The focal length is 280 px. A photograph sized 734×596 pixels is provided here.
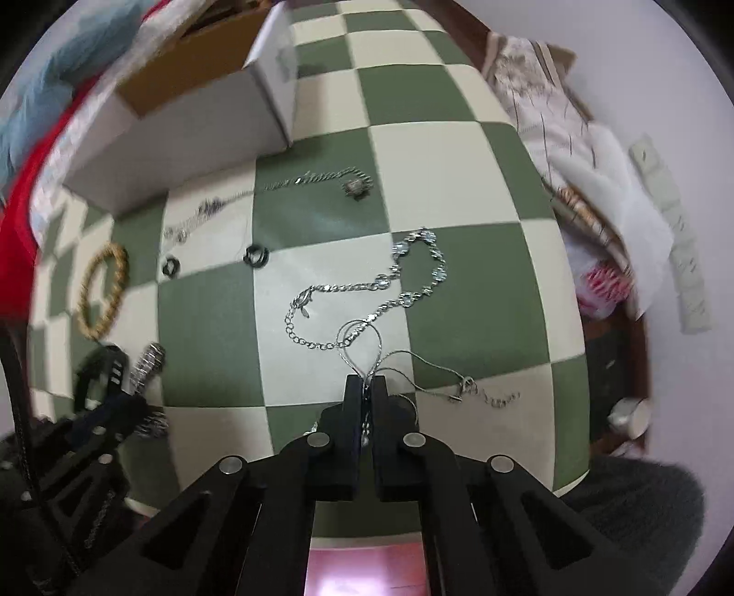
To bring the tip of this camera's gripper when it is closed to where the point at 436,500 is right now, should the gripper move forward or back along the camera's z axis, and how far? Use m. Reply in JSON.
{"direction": "back", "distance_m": 0.078}

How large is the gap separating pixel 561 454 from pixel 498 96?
2.079ft

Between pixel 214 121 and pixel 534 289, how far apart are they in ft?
0.657

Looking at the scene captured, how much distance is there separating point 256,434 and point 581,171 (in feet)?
1.900

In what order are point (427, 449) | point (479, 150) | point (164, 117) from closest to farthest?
point (427, 449)
point (164, 117)
point (479, 150)

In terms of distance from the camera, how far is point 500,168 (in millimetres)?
144

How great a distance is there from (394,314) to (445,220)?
5.8 centimetres

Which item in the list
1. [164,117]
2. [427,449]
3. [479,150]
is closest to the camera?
[427,449]

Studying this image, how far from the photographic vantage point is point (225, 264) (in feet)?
0.480

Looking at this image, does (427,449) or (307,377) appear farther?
(307,377)

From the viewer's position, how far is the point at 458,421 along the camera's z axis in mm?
126

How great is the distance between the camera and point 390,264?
0.140 meters

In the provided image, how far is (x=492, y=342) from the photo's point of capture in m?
0.130

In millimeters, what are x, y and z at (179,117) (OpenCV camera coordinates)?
(-103, -107, 103)

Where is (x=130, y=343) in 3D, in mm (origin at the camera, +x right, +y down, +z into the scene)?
(-162, 23, 145)

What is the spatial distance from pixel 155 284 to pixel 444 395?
18.8 centimetres

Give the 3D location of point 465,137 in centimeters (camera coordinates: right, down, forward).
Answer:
(6.5, -11.2, 14.9)

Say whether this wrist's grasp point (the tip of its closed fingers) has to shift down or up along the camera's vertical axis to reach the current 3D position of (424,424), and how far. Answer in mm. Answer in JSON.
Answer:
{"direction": "down", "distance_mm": 18}

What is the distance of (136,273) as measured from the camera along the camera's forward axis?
0.500 feet

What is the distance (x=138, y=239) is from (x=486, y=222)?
0.237 metres

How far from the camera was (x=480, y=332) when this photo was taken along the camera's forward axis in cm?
13.1

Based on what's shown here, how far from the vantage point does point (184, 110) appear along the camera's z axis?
0.327ft

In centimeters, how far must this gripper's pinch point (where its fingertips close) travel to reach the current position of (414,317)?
4.1

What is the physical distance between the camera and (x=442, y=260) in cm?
13.7

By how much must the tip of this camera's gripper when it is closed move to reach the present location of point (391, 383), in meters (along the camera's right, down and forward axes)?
(0.011, -0.002, 0.002)

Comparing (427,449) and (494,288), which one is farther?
(494,288)

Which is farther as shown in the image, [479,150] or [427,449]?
[479,150]
